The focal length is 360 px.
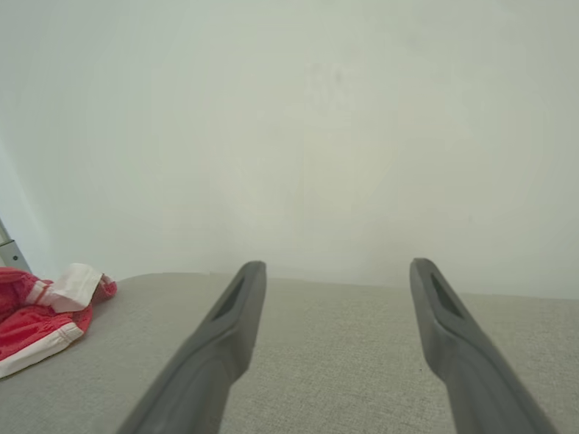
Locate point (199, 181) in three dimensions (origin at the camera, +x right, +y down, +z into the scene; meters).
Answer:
(-0.163, -0.064, 0.723)

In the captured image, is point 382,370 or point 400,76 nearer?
point 382,370

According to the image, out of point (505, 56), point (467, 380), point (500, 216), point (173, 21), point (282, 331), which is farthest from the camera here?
point (173, 21)

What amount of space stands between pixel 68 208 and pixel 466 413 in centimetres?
111.3

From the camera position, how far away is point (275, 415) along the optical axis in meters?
0.244

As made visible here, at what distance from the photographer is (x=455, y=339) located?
0.243 feet

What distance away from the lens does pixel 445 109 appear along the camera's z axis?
446mm

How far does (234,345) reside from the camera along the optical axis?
0.085m

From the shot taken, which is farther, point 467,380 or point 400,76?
point 400,76

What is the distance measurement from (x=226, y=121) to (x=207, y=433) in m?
0.615

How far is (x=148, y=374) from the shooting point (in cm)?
33.4

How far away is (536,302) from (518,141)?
0.207 metres

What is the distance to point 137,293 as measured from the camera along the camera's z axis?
554mm

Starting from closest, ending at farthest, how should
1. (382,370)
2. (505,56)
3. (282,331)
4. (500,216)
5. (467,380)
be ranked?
(467,380) → (382,370) → (282,331) → (505,56) → (500,216)

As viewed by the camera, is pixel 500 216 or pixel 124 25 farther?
pixel 124 25

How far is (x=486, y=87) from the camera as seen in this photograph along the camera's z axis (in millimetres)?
414

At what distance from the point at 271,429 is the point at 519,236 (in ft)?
1.286

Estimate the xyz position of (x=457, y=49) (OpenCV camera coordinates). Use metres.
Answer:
(0.198, -0.199, 0.422)

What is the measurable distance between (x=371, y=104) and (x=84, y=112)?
0.631 metres

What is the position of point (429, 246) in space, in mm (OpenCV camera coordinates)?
(205, 42, 506)

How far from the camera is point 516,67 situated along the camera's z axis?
39.1 cm

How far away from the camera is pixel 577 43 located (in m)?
0.353

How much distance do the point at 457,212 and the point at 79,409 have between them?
46.8cm
